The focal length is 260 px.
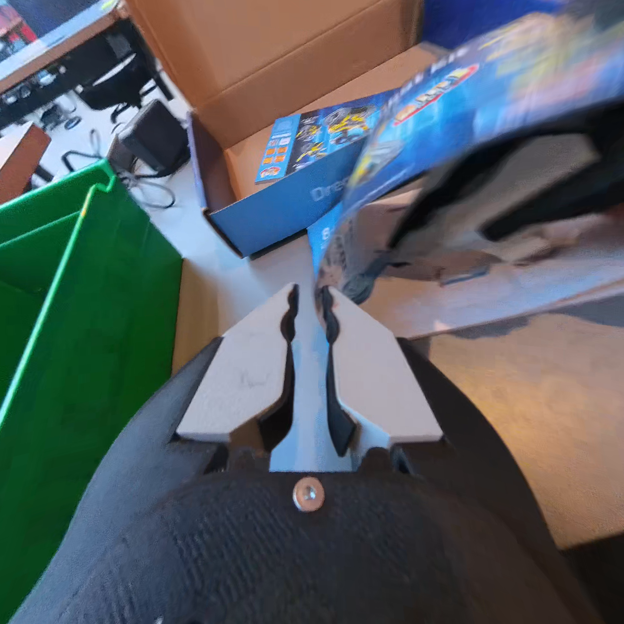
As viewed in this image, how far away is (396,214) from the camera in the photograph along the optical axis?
153 millimetres

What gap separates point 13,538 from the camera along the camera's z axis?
10.2cm

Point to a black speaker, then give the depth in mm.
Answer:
(148, 135), 349 mm

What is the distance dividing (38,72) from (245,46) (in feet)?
5.633

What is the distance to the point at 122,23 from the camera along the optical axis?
4.313 feet

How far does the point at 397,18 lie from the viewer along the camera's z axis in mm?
319

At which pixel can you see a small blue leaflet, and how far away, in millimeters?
(314,141), 307 millimeters

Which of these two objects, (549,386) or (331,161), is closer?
(549,386)

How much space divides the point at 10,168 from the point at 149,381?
494 millimetres

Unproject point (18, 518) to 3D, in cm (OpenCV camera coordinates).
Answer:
(-11.7, 8.2, 10.5)

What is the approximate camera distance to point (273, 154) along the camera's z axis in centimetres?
31.7

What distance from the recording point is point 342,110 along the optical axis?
1.047 ft

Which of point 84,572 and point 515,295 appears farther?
point 515,295

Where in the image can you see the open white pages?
(506, 287)

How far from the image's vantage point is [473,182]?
13.4cm

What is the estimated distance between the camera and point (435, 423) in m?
0.066

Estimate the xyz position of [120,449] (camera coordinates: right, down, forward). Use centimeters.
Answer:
(-4.4, 3.2, 6.1)

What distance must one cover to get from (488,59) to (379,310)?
0.133 m

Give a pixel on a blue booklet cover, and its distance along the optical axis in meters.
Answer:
(473, 94), 0.086 meters

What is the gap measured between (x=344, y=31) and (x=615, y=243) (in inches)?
14.45

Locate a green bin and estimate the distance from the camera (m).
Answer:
(67, 304), 0.146 m

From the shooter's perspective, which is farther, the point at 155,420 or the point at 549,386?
the point at 549,386
